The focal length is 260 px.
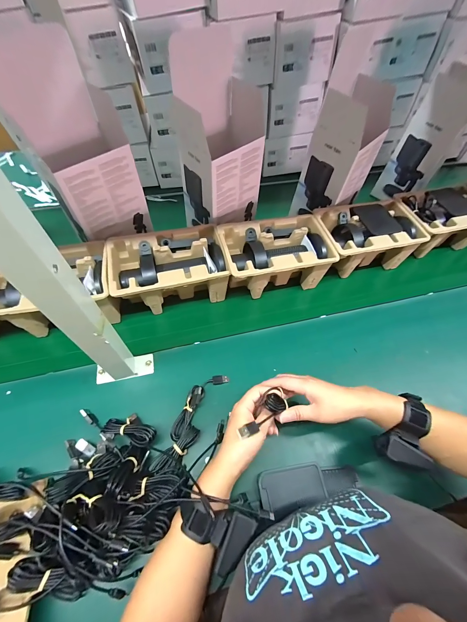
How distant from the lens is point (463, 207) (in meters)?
0.65

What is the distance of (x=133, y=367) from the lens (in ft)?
1.56

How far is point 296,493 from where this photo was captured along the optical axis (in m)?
0.38

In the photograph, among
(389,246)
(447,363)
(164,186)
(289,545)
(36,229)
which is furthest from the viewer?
(164,186)

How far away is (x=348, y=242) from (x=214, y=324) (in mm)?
344

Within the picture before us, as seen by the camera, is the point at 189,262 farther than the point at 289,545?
Yes

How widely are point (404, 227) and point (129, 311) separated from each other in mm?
647

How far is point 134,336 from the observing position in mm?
548

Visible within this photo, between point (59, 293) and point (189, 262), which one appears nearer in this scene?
point (59, 293)

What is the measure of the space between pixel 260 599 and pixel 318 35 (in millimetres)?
990

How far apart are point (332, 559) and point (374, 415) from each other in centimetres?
17.4

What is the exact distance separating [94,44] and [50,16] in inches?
2.90

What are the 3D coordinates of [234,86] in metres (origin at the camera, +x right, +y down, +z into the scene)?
(0.001, -0.461, 0.527)

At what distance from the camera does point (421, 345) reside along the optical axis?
1.709ft

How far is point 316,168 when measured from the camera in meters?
0.60

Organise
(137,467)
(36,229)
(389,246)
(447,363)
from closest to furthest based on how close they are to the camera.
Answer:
(36,229), (137,467), (447,363), (389,246)

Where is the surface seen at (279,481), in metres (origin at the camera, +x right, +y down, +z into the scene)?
(0.070, 0.257, 0.387)

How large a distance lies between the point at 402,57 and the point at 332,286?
642 mm

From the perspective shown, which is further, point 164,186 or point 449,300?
point 164,186

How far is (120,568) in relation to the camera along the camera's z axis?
31.5 centimetres

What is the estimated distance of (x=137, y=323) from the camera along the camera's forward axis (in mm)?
551

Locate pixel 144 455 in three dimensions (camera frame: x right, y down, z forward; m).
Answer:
(-0.132, 0.216, 0.383)

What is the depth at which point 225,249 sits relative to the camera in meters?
0.52
